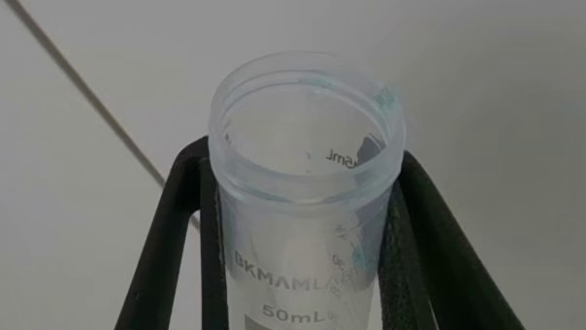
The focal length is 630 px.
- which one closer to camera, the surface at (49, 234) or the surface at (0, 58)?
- the surface at (0, 58)
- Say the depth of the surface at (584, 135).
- 0.328 m
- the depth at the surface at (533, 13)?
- 0.293 m
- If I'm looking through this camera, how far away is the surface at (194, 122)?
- 0.285 m
